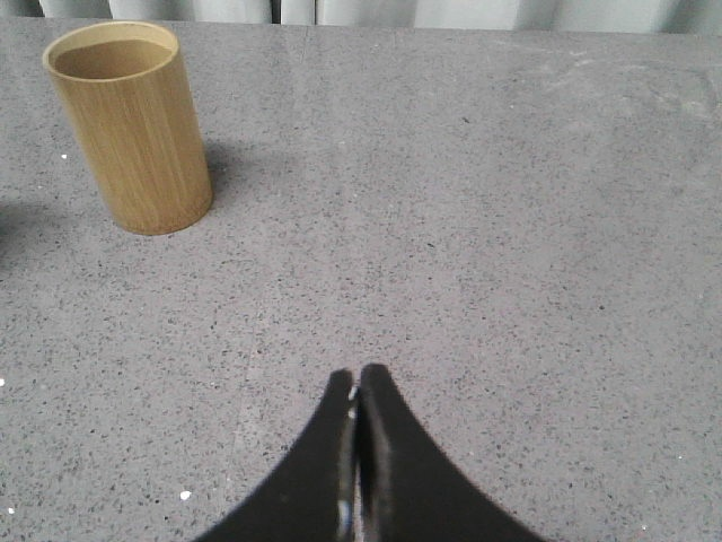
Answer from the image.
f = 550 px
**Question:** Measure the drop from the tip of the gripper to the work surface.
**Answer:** 7.6 inches

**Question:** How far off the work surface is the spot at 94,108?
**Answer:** 4.4 inches

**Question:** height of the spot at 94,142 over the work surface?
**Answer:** 3.4 inches

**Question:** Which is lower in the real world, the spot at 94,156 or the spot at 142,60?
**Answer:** the spot at 94,156

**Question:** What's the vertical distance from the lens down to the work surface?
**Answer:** 11.8 inches

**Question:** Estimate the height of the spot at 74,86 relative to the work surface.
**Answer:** 4.9 inches

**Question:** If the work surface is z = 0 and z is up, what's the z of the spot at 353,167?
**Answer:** 0.0 inches

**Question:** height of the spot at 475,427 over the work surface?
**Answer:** 0.0 inches

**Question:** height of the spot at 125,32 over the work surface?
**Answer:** 4.9 inches

